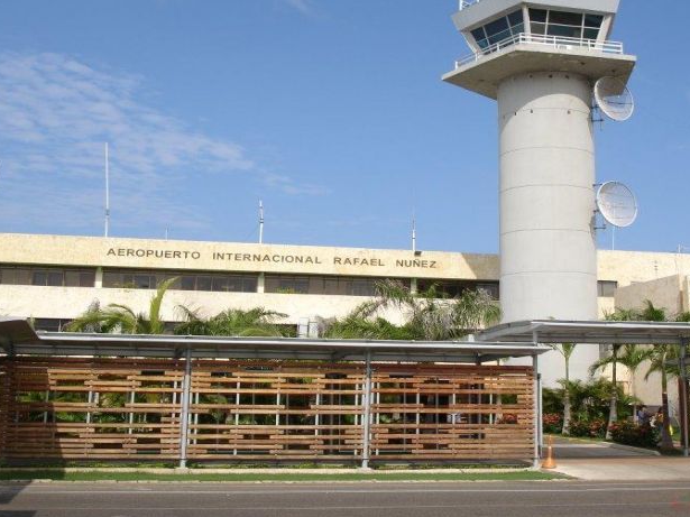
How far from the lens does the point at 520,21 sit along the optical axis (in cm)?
5055

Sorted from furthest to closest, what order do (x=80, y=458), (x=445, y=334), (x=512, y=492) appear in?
1. (x=445, y=334)
2. (x=80, y=458)
3. (x=512, y=492)

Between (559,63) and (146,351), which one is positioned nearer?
(146,351)

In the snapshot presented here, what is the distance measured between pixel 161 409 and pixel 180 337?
230 centimetres

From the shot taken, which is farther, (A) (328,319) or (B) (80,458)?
(A) (328,319)

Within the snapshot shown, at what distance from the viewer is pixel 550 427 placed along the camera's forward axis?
4566 centimetres

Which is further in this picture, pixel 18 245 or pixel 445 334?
pixel 18 245

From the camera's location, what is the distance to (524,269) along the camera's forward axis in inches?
2011

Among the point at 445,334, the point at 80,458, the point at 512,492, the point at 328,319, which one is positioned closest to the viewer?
the point at 512,492

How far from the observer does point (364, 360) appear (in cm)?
2790

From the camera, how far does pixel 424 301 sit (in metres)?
46.3

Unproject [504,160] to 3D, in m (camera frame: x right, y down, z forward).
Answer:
(8.38, -5.14, 52.08)

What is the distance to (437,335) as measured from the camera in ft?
142

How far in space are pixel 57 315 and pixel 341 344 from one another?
30552 millimetres

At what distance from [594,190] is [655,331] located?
22835 millimetres

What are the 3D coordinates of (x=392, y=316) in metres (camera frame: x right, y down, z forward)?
(2.52, 3.12, 53.26)

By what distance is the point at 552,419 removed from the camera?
45686 millimetres

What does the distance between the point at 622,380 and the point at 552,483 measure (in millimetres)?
32248

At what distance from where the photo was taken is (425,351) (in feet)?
90.3

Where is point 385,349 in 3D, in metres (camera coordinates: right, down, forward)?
(1.07, 2.40, 26.28)

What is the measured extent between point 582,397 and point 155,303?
20.9 metres

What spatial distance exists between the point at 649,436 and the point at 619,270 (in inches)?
1080

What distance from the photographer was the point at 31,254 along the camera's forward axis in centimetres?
5505
